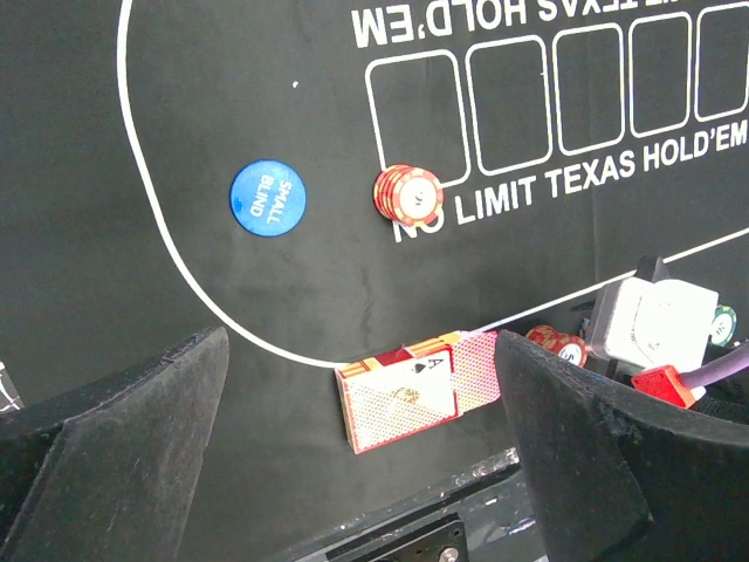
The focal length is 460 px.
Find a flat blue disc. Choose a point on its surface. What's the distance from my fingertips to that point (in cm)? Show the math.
Where the fingertips would meet: pixel (360, 340), depth ≈ 14.9 cm
Flat blue disc: pixel (268, 196), depth ≈ 29.8 cm
Forward = object depth - fingertip depth = 29.8 - 14.9 = 14.9 cm
Right of the fingertips ≈ -6.1 cm
Down from the fingertips ≈ -7.6 cm
Distance = sqrt(forward^2 + right^2 + down^2) = sqrt(14.9^2 + (-6.1)^2 + (-7.6)^2) = 17.8 cm
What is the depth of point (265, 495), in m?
0.353
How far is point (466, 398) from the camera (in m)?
0.377
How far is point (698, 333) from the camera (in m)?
0.210
